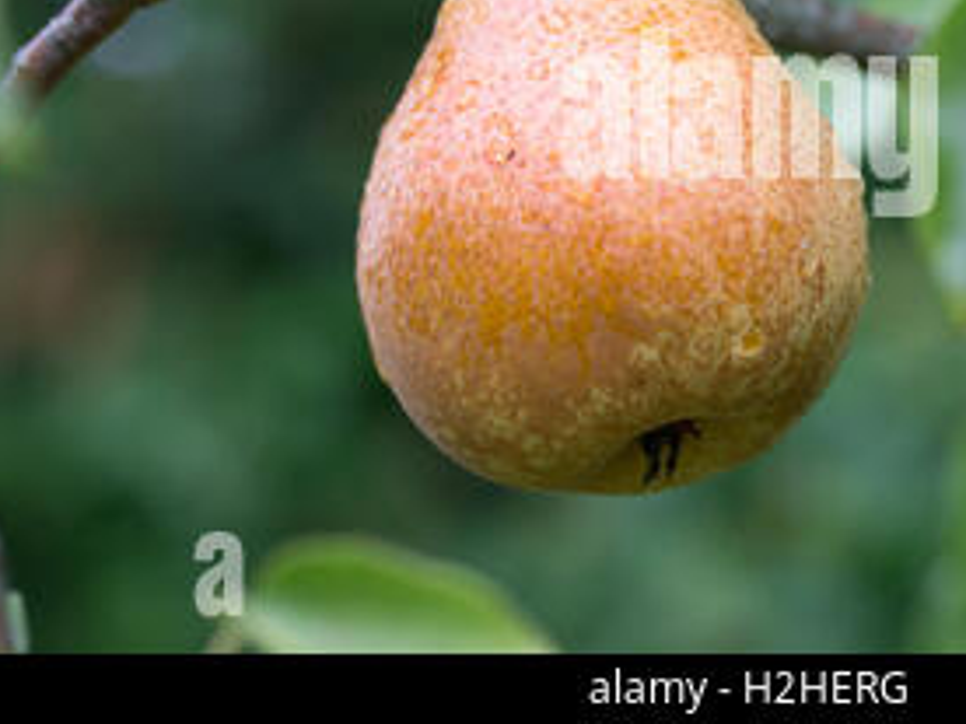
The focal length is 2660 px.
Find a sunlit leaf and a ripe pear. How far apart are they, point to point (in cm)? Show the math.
Sunlit leaf: pixel (379, 606), depth ≈ 45.1 cm
Ripe pear: pixel (603, 250), depth ≈ 34.0 cm
Difference in the image plane ≈ 7.8 cm
Depth difference = 45.1 − 34.0 = 11.1 cm
Total distance = √(difference in the image plane² + depth difference²) = √(7.8² + 11.1²) = 13.6 cm
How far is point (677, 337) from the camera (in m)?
0.343
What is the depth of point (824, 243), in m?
0.354
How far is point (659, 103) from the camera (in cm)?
34.6
